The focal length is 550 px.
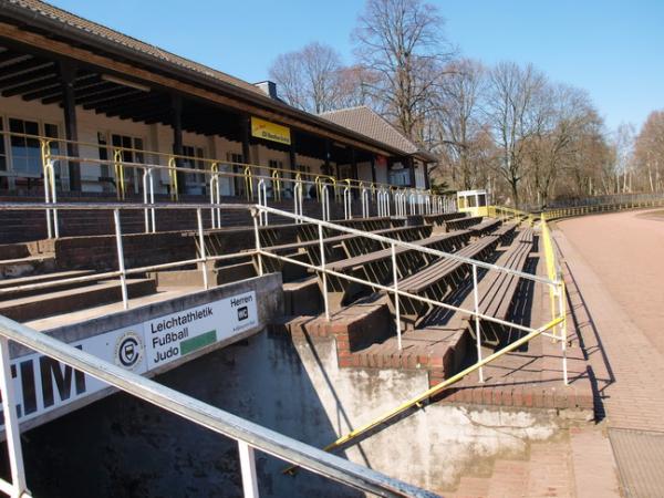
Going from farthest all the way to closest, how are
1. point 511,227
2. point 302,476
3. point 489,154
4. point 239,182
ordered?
point 489,154 → point 511,227 → point 239,182 → point 302,476

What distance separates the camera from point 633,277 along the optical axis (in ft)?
47.5

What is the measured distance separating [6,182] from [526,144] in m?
59.8

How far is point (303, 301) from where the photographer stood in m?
6.95

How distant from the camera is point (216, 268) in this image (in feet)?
19.9

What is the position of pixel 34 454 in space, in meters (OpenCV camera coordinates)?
(-3.74, 2.58, 6.92)

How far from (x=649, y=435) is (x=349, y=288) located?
3449mm

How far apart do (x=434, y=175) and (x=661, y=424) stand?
56246 millimetres

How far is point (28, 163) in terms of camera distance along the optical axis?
12.5 metres

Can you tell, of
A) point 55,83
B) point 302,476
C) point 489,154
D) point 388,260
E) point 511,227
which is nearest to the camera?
point 302,476

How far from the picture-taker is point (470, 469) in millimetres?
5160

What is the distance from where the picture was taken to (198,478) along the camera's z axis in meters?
6.13

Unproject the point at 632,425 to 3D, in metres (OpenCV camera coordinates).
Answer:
(2.71, 1.59, 4.96)

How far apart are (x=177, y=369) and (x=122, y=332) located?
2.07 metres

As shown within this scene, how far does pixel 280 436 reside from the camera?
1475 millimetres

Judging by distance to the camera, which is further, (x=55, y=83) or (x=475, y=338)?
(x=55, y=83)

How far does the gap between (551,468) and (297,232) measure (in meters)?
6.06

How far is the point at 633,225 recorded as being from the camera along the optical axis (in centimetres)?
3881

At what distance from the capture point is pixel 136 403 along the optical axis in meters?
6.25

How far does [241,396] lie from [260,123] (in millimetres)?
11256

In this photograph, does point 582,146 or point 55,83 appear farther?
point 582,146

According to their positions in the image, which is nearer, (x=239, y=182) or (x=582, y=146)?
(x=239, y=182)

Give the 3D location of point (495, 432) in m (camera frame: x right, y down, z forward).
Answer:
(1.51, 1.70, 5.10)
